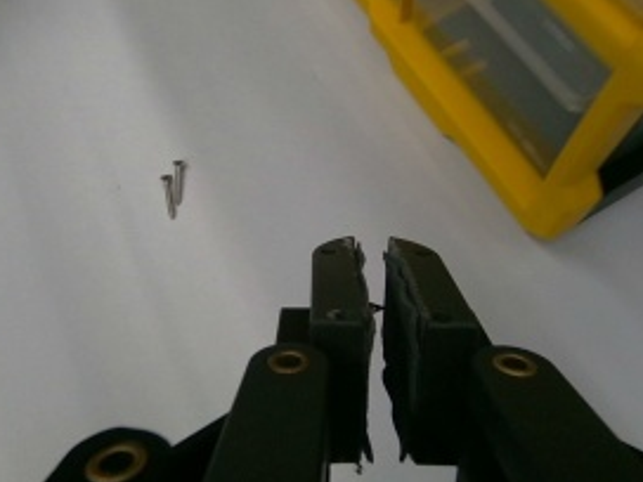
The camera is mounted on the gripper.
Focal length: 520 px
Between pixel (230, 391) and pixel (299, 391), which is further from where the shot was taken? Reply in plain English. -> Pixel (230, 391) is further away.
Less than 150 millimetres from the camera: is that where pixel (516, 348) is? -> yep
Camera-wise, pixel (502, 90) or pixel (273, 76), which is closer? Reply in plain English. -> Pixel (502, 90) is the nearer one.
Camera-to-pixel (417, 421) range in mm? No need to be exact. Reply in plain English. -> 77 millimetres or so.
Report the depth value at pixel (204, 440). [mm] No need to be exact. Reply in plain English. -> About 66 millimetres.
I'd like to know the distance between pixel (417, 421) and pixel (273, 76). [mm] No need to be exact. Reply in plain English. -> My estimate is 254 millimetres.
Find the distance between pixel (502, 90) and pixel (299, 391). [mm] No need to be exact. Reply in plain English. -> Around 191 millimetres, point to point.
